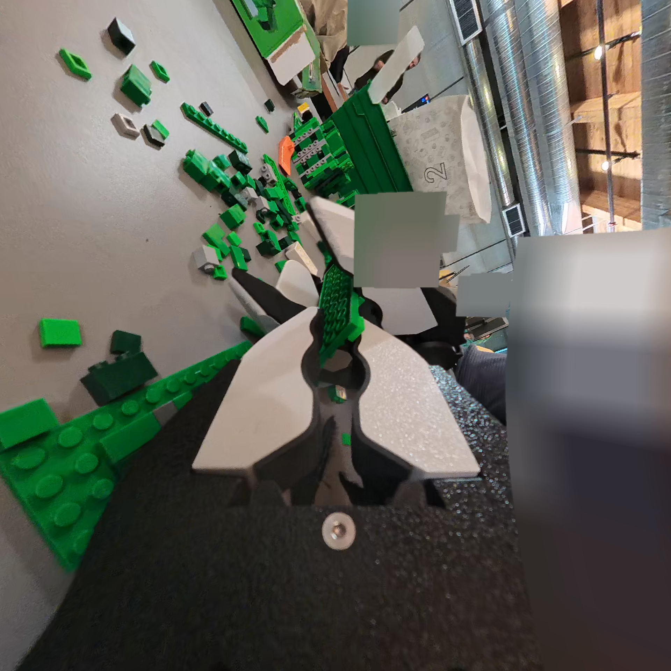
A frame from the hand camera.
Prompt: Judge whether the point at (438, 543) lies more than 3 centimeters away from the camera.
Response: yes

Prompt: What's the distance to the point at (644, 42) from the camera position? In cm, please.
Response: Looks like 187.8 centimeters.

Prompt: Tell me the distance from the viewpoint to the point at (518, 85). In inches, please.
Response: 155.5 inches from the camera.

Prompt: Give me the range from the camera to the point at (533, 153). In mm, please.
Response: About 4336 millimeters from the camera.

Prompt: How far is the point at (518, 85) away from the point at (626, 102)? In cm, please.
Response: About 147.6 centimeters.

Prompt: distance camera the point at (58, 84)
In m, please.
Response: Approximately 0.113 meters.

